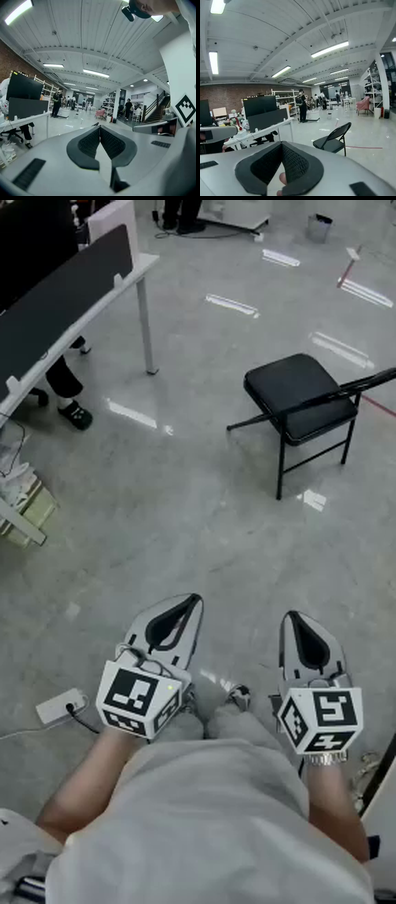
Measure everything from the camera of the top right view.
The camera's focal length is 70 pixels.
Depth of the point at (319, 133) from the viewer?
Roughly 215.4 cm from the viewpoint.

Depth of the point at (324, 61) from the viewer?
Roughly 325.8 cm from the viewpoint.

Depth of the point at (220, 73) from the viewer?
Roughly 200.6 cm from the viewpoint.

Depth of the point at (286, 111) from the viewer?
Roughly 142.9 cm from the viewpoint.

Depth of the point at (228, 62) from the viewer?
Roughly 173.9 cm from the viewpoint.

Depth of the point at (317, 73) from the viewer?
Roughly 533.6 cm from the viewpoint.

